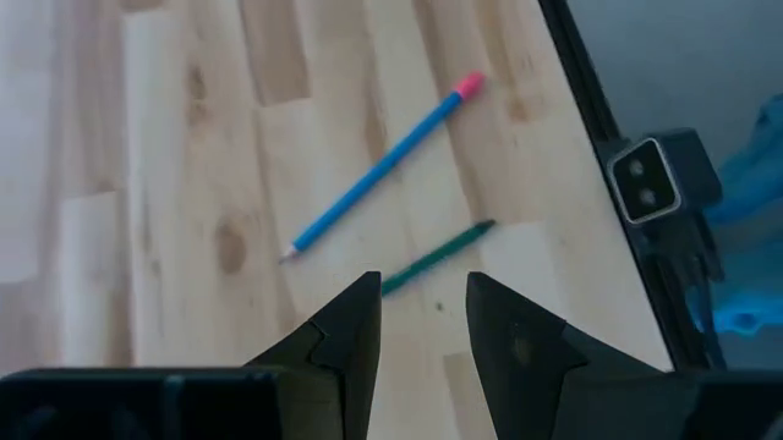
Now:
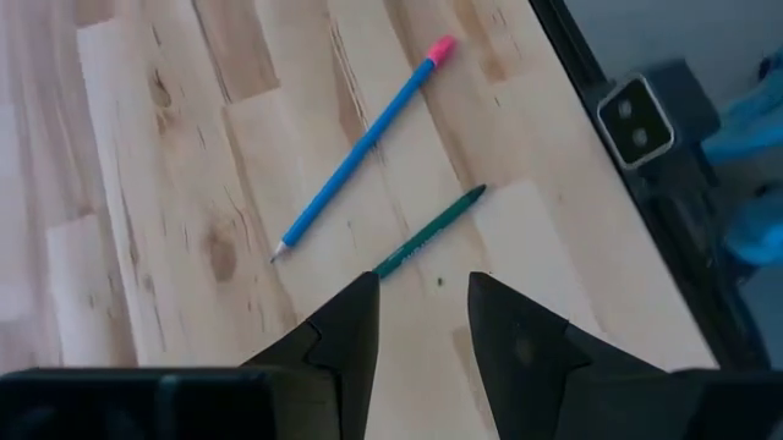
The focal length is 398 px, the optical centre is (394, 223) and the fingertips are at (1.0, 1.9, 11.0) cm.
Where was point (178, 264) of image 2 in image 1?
[187, 251]
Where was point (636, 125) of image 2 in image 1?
[645, 185]
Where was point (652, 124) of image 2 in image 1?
[660, 186]
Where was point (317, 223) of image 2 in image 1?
[330, 232]
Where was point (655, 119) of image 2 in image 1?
[663, 182]
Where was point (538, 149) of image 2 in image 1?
[549, 193]
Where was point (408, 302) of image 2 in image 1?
[408, 322]
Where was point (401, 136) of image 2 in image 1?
[421, 161]
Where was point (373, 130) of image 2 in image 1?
[395, 152]
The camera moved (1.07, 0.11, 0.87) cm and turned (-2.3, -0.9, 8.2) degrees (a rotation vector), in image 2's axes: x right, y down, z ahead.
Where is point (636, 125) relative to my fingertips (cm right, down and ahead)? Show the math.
Same point in image 1: (645, 185)
Lens distortion: small
Corrected for the turn = (645, 185) rotated by (2.3, 0.9, -8.2) degrees = (646, 132)
Disparity in x = 646 - 636 = 10 px
Pixels from centre = 646 - 394 = 252 px
Depth = (focal length * move right - pixels from centre * move ahead) / disparity = (398 * 1.07 - 252 * 0.87) / 10 = (425.86 - 219.24) / 10 = 206.62 / 10 = 20.7 cm
Right of the camera ~ 12.8 cm
Down from the camera ~ -5.2 cm
Offset = (right, down, depth) - fingertips = (12.8, -5.2, 20.7) - (1.0, 1.9, 11.0) = (11.8, -7.1, 9.7) cm
Between the fingers? no
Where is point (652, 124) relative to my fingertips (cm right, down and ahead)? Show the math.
Same point in image 1: (660, 186)
Lens distortion: small
Corrected for the turn = (660, 186) rotated by (2.3, 0.9, -8.2) degrees = (662, 131)
Disparity in x = 662 - 652 = 10 px
Pixels from centre = 662 - 394 = 268 px
Depth = (focal length * move right - pixels from centre * move ahead) / disparity = (398 * 1.07 - 268 * 0.87) / 10 = (425.86 - 233.16) / 10 = 192.7 / 10 = 19.3 cm
Right of the camera ~ 12.7 cm
Down from the camera ~ -4.9 cm
Offset = (right, down, depth) - fingertips = (12.7, -4.9, 19.3) - (1.0, 1.9, 11.0) = (11.7, -6.8, 8.3) cm
Between the fingers? no
